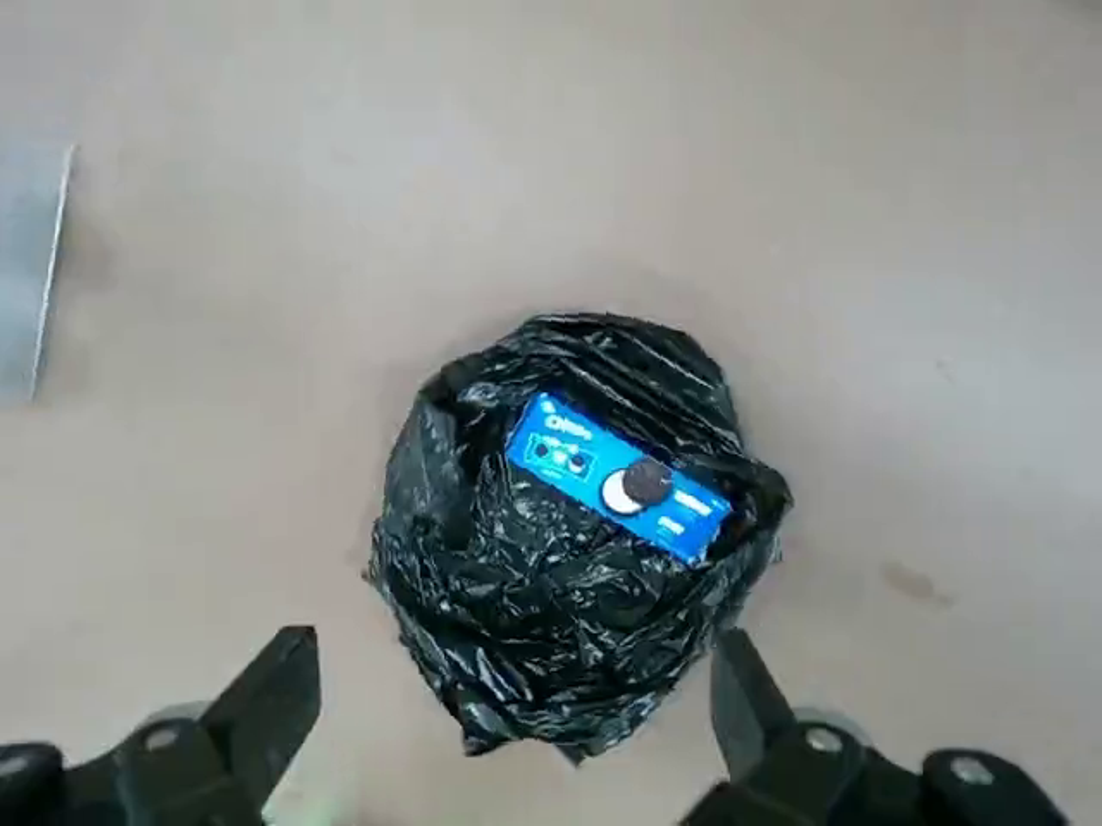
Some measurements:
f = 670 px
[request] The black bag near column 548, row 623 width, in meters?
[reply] 0.330 m
